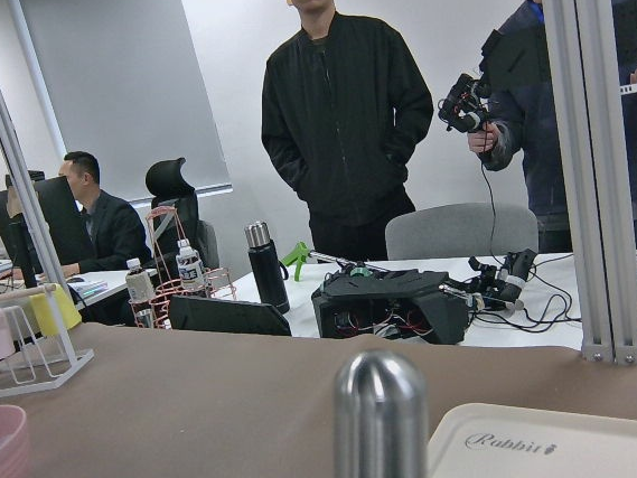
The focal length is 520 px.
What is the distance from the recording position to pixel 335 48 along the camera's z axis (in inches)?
66.56

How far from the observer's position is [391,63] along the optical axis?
1.705 meters

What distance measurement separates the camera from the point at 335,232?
184.1cm

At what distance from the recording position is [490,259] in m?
1.371

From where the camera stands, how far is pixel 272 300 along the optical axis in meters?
1.329

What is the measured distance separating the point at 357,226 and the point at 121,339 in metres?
0.911

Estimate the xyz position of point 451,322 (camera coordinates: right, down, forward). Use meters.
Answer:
(0.241, 0.152, 0.930)

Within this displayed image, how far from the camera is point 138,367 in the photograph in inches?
37.25

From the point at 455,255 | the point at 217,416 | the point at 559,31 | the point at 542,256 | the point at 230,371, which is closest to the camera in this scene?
the point at 559,31

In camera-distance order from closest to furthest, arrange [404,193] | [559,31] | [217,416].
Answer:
[559,31] < [217,416] < [404,193]

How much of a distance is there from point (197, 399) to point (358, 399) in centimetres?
71.3

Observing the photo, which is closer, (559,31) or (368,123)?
(559,31)

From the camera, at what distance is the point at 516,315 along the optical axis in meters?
1.033

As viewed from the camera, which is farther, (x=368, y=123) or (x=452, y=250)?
(x=368, y=123)

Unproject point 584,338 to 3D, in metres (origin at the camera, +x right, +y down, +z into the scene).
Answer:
(0.320, 0.120, 0.615)

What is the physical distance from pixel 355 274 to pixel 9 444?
0.783 meters

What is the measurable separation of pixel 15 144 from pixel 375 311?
0.879 metres

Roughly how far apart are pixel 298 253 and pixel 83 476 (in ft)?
3.269

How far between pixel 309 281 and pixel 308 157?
0.471 m

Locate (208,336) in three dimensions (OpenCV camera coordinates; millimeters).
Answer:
(-213, 189, 1012)

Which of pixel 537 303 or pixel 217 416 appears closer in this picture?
pixel 217 416

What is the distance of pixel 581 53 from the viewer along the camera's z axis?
0.537 metres

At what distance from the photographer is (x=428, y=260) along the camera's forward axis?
59.44 inches
